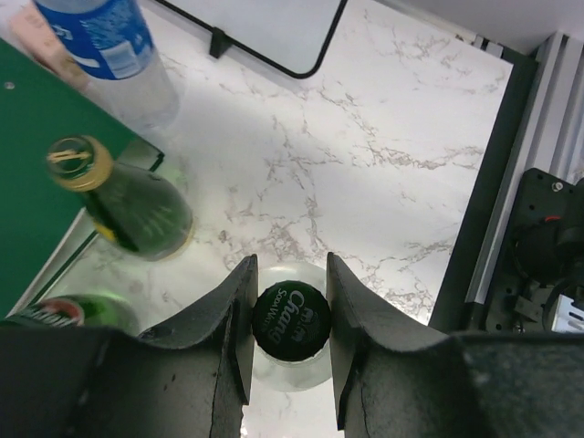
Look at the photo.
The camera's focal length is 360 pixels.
Q: Compared to the green-capped bottle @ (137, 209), which way vertically is the dark green bottle cap @ (290, 321) in the image, down or up?
A: down
Q: Someone wants to drag the dark green bottle cap @ (290, 321) to the green-capped bottle. Do they drag it right or left in the picture?
A: left
Q: Quick one: the dark green bottle cap @ (290, 321) narrower than 6 centimetres?
A: yes
